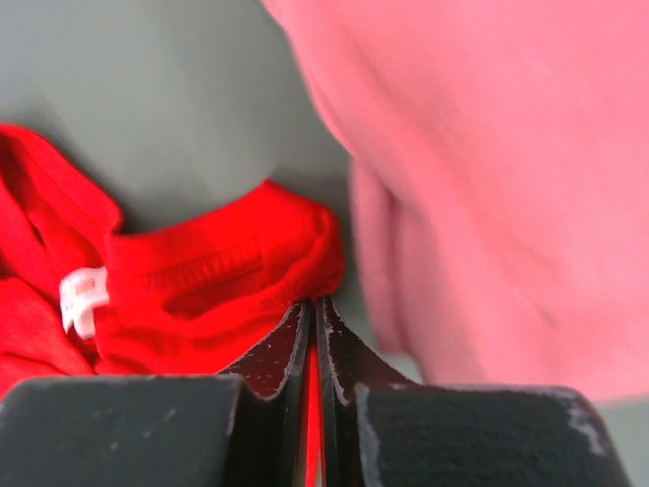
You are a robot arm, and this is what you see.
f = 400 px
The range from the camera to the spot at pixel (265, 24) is 13.4 centimeters.
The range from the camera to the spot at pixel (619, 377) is 8.7 centimeters.
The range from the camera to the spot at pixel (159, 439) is 3.1 centimeters.
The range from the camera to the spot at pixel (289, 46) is 13.3 centimeters.
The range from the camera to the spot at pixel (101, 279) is 15.5 centimeters.
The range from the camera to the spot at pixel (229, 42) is 13.8 centimeters.
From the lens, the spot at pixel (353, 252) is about 14.0 centimeters away.
